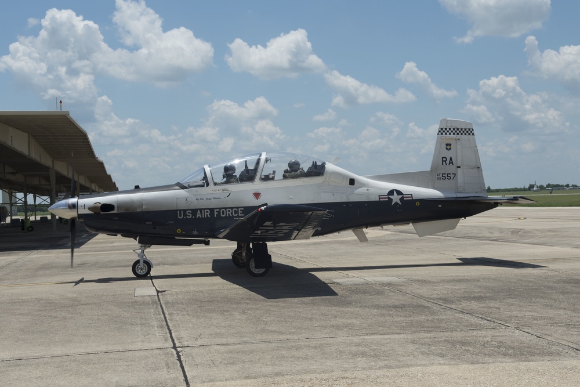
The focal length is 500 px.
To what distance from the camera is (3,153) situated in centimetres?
2880

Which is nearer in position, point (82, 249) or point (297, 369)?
point (297, 369)

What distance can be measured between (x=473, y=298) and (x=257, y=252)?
174 inches

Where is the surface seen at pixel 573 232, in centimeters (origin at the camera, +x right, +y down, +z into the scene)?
(1091, 152, 1934)

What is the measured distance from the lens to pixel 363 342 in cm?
562

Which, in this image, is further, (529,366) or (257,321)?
(257,321)

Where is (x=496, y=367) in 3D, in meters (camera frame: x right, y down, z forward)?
(1.93, 1.63, 4.71)

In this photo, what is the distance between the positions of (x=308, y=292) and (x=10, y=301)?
200 inches

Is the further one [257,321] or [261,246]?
[261,246]

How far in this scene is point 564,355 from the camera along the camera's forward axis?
16.5ft

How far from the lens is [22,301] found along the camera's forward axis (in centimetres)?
849

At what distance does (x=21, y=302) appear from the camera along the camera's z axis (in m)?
8.45

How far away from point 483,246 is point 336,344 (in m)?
12.9

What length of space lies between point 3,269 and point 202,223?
22.3 ft

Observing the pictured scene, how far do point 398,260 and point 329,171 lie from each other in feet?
12.8

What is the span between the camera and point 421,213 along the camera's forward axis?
1202 centimetres

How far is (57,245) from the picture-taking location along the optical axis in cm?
2219

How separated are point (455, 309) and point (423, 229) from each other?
17.3 feet

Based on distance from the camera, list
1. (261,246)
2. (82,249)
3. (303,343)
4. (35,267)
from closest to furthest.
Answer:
(303,343) < (261,246) < (35,267) < (82,249)

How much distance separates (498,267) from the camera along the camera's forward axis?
1178 centimetres

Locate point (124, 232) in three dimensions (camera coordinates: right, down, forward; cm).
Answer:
(-350, 82, 1062)

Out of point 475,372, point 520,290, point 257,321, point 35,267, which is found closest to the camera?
point 475,372

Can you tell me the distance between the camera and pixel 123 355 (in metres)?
5.32
